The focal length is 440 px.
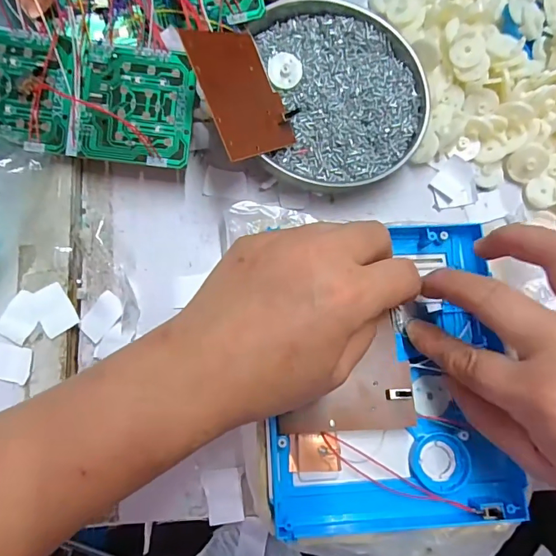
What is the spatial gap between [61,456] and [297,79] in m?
0.26

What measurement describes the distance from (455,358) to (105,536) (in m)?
0.66

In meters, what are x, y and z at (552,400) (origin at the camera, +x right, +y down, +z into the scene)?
(0.109, 0.048, 0.176)

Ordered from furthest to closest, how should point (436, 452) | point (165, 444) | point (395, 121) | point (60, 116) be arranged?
point (395, 121) → point (60, 116) → point (436, 452) → point (165, 444)

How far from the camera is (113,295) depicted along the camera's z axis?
0.937 ft

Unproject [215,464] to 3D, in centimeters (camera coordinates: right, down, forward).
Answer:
(-3.8, 11.3, 26.9)

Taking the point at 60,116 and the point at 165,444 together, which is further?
the point at 60,116

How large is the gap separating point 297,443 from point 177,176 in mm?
188

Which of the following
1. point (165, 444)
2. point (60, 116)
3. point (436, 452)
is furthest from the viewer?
point (60, 116)

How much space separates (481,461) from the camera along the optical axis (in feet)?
0.80

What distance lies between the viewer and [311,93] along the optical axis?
12.18 inches

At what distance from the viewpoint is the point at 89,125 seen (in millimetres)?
274

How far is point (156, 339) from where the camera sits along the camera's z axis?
0.20 meters

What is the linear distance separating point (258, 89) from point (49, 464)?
0.763 feet

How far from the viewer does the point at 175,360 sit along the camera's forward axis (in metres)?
0.19

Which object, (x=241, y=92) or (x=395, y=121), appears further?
(x=395, y=121)

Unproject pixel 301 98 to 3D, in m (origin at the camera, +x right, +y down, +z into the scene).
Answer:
(0.016, -0.124, 0.307)

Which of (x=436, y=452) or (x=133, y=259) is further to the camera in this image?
(x=133, y=259)

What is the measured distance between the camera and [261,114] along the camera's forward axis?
0.913 feet

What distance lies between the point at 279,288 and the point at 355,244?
4.4cm

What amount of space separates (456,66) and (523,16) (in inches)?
2.10

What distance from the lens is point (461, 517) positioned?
9.19 inches

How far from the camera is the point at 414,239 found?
0.893ft
